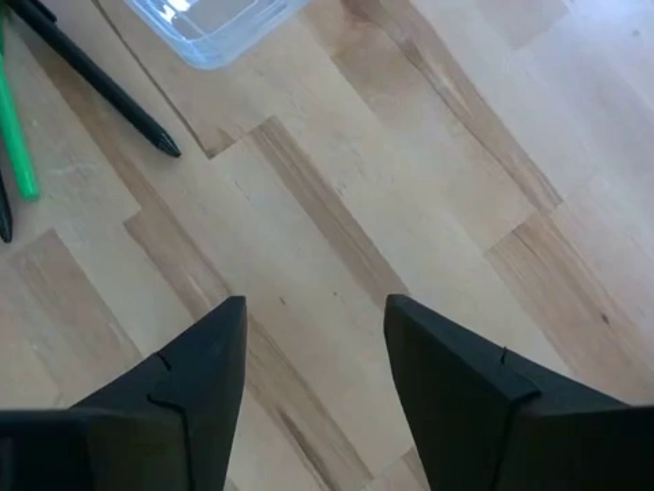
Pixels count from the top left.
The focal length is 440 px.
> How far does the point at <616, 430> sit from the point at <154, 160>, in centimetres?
approx. 22.9 cm
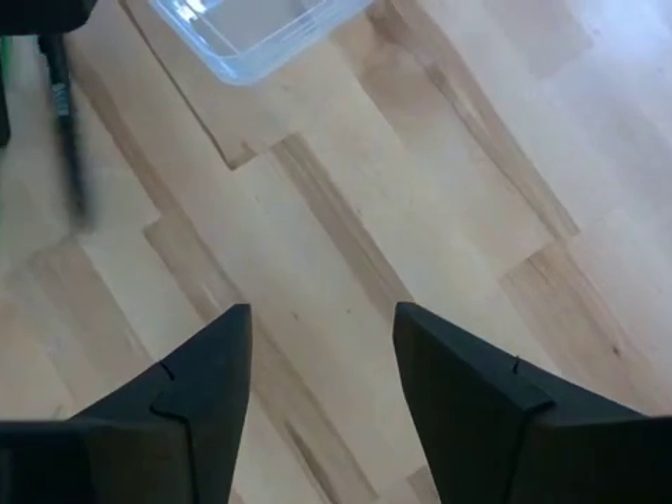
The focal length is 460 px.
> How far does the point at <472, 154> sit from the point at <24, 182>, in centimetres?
approx. 24.4 cm
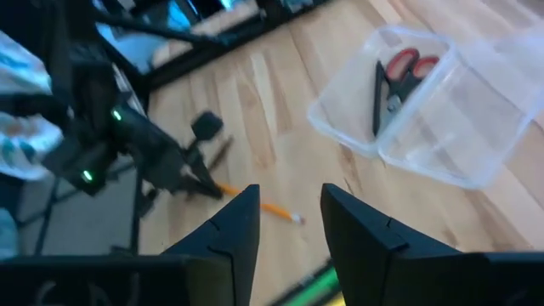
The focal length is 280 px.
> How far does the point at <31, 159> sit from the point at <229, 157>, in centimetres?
approx. 262.5 cm
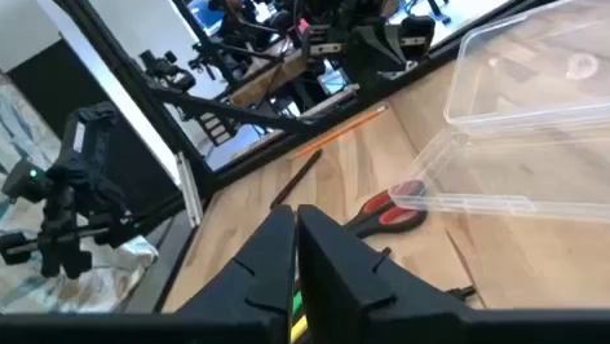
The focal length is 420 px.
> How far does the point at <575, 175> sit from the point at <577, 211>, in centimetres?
approx. 4.4 cm
